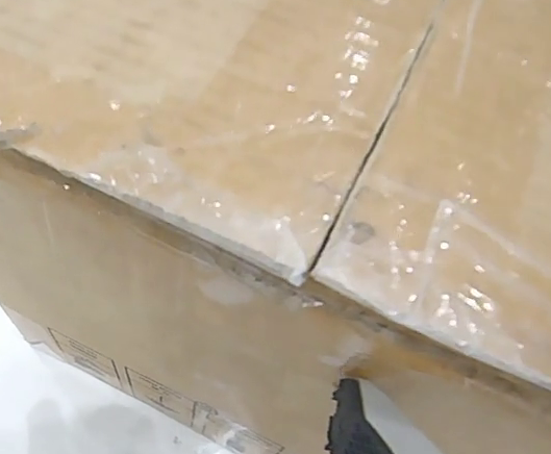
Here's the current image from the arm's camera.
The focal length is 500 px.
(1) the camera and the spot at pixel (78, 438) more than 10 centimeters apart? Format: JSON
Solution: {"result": true}
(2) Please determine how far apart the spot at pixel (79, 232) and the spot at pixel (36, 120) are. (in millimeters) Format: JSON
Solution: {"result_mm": 28}
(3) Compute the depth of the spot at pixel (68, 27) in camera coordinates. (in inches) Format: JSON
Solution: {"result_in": 5.2}
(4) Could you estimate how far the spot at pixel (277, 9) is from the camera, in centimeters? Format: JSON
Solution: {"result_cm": 14.7}
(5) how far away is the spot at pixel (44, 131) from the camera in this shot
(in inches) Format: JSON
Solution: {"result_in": 4.4}
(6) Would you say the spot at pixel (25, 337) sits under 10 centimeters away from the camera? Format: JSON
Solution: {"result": false}
